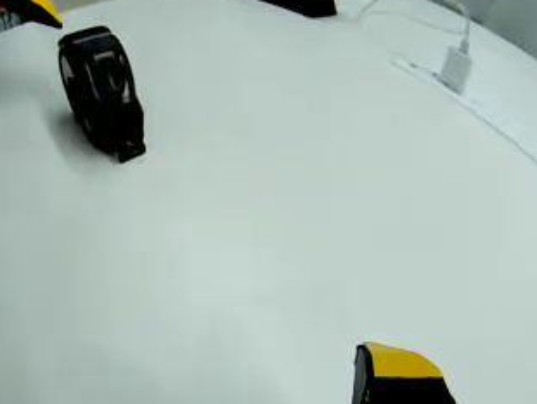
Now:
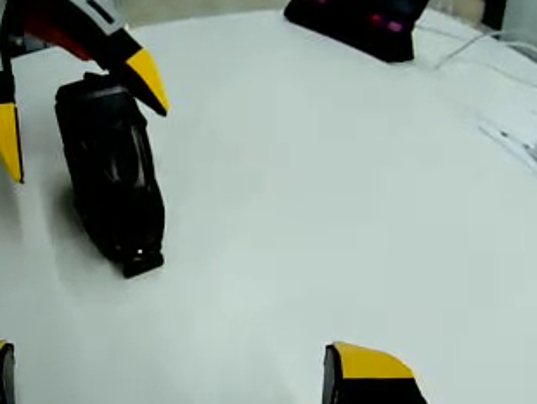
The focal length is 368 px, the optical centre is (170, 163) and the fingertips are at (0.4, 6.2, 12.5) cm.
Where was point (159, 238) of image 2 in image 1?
[141, 133]
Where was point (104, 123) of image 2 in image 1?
[97, 54]
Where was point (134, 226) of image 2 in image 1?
[124, 122]
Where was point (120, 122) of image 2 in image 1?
[111, 52]
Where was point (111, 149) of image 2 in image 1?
[110, 69]
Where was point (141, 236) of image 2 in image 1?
[128, 131]
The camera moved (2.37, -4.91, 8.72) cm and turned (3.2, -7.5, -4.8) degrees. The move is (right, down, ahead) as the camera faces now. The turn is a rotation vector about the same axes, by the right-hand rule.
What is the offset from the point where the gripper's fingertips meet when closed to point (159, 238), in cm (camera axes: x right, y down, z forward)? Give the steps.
Match in image 1: (141, 133)
Lens distortion: small
Without the rotation = (141, 133) rotated by (-3.2, 7.5, 4.8) degrees = (191, 153)
Shift in y = 153 - 238 = -85 px
Pixels from centre = 153 - 163 = -10 px
Depth = (focal length · move down - pixels from centre · move ahead) / shift = (368 · (-4.91) - (-10) · 8.72) / (-85) = (-1806.88 - (-87.2)) / (-85) = -1719.68 / (-85) = 20.2 cm
Right of the camera = (x - centre x) · depth / focal length = (159 - 170) · 20.2 / 368 = -0.6 cm
Down from the camera = (y - centre y) · depth / focal length = (238 - 163) · 20.2 / 368 = 4.1 cm
Offset = (right, down, depth) - fingertips = (-0.6, 4.1, 20.2) - (0.4, 6.2, 12.5) = (-1.0, -2.1, 7.7) cm
If I closed now, would that point be between the fingertips? no
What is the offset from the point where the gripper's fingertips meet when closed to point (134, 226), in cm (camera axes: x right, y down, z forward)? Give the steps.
Match in image 1: (124, 122)
Lens distortion: small
Without the rotation = (124, 122) rotated by (-3.2, 7.5, 4.8) degrees = (175, 141)
Shift in y = 141 - 226 = -85 px
Pixels from centre = 141 - 163 = -22 px
Depth = (focal length · move down - pixels from centre · move ahead) / shift = (368 · (-4.91) - (-22) · 8.72) / (-85) = (-1806.88 - (-191.84)) / (-85) = -1615.04 / (-85) = 19.0 cm
Right of the camera = (x - centre x) · depth / focal length = (134 - 170) · 19.0 / 368 = -1.9 cm
Down from the camera = (y - centre y) · depth / focal length = (226 - 163) · 19.0 / 368 = 3.3 cm
Offset = (right, down, depth) - fingertips = (-1.9, 3.3, 19.0) - (0.4, 6.2, 12.5) = (-2.3, -2.9, 6.5) cm
If I closed now, would that point be between the fingertips? no
